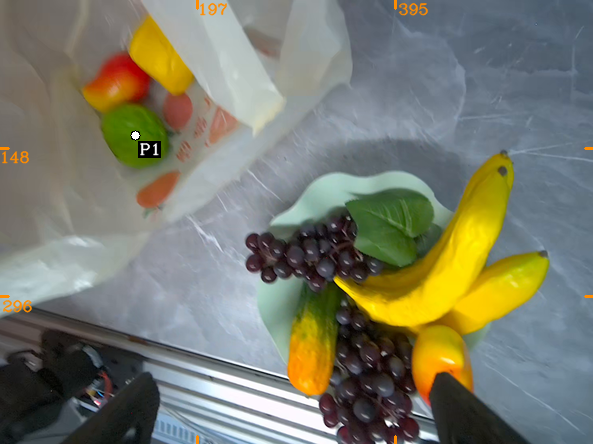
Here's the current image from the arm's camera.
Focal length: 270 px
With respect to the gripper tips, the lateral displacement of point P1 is 19cm left.
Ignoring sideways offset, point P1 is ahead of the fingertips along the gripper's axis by 28cm.
